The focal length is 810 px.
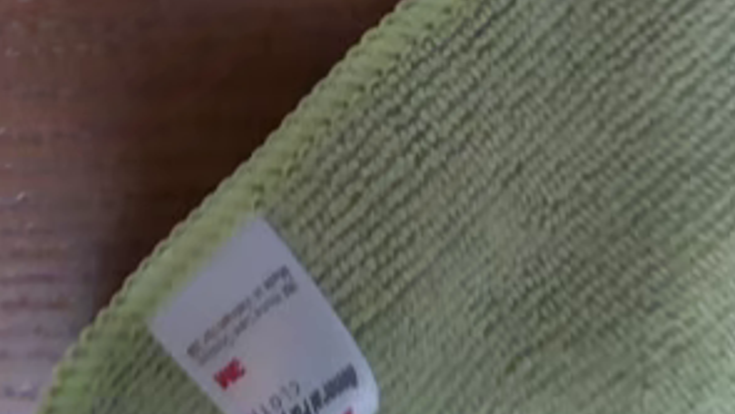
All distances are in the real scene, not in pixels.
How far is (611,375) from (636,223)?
0.063 feet

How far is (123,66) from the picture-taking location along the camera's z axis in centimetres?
9.9

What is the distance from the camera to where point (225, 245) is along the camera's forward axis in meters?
0.096

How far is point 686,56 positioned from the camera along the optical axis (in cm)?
10.2

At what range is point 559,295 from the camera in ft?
0.338

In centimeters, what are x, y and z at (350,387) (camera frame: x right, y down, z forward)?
(-0.2, 2.3, 10.0)

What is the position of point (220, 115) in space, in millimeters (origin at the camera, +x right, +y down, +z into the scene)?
(-18, -11, 101)

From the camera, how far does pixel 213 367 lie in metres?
0.096

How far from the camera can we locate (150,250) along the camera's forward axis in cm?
10.1

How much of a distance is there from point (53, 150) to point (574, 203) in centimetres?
6.5

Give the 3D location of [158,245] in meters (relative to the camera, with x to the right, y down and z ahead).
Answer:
(-0.026, 0.005, 0.097)

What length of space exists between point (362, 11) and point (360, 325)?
0.038m

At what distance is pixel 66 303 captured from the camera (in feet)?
0.330

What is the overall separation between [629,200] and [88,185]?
0.067 m

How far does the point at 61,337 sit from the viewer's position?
0.331ft

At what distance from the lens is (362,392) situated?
10.1 cm
